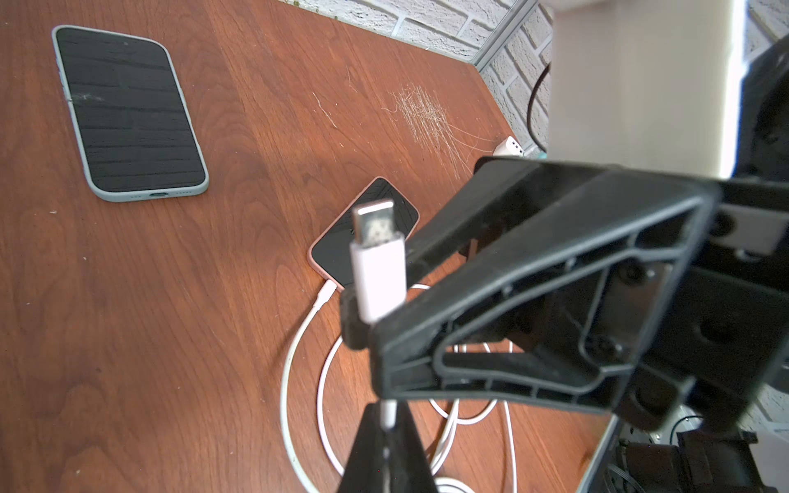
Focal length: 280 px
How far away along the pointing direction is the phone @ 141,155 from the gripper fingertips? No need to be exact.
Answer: Something like 163 mm.
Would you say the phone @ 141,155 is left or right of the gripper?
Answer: Left, as far as I can tell.
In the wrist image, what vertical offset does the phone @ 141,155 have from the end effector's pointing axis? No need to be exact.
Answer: You need 54 mm up.
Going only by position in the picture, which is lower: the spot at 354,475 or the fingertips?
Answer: In the picture, the spot at 354,475 appears lower than the fingertips.
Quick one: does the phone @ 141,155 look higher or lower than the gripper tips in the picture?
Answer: In the picture, the phone @ 141,155 appears higher than the gripper tips.
